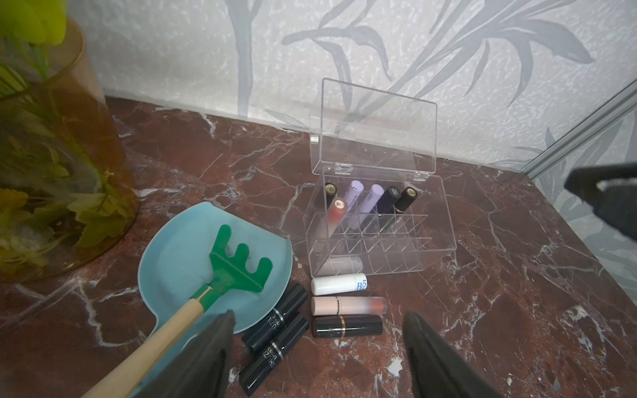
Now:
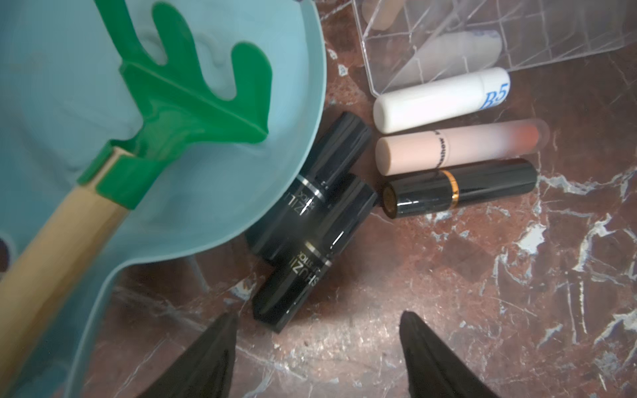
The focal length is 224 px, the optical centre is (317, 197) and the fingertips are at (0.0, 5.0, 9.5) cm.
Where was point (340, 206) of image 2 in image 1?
[290, 326]
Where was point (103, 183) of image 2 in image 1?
[202, 298]
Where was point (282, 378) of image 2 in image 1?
out of view
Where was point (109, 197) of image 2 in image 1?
[202, 304]
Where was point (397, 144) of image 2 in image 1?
[318, 300]
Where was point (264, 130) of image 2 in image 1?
[262, 287]
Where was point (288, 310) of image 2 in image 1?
[256, 379]
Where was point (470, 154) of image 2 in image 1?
[351, 310]
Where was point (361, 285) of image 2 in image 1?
[298, 383]
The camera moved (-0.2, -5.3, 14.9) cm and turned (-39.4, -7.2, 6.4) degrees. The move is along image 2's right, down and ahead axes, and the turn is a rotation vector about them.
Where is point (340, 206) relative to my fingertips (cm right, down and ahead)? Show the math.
In image 1: (290, 326)
Lens distortion: small, but non-square pixels can throw off triangulation
Depth by eye ≈ 10.4 cm
Right of the camera = (x - centre x) × depth / focal length = (340 - 317) × 10.4 / 224 = 1.1 cm
Down from the camera = (y - centre y) × depth / focal length = (206 - 197) × 10.4 / 224 = 0.4 cm
From the fingertips = (right, down, depth) - fingertips = (1.1, 0.4, 10.4) - (0.0, 5.0, 9.5) = (1.1, -4.6, 0.9) cm
Between the fingers? no
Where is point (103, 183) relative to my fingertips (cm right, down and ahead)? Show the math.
In image 1: (202, 298)
Lens distortion: small
With the camera's turn undone = (202, 298) rotated by (39.4, 7.2, -6.4) degrees = (245, 145)
Disparity in x = 245 - 103 = 142 px
Pixels from centre = 245 - 317 = -72 px
Depth = (focal length × move right - pixels from centre × move ahead) / disparity = (224 × (-0.2) - (-72) × 14.9) / 142 = (-44.8 - (-1072.8)) / 142 = 1028 / 142 = 7.2 cm
Right of the camera = (x - centre x) × depth / focal length = (103 - 317) × 7.2 / 224 = -6.9 cm
Down from the camera = (y - centre y) × depth / focal length = (183 - 197) × 7.2 / 224 = -0.5 cm
From the fingertips = (right, down, depth) - fingertips = (-6.9, -0.5, 7.2) - (0.0, 5.0, 9.5) = (-6.9, -5.5, -2.3) cm
Between the fingers? no
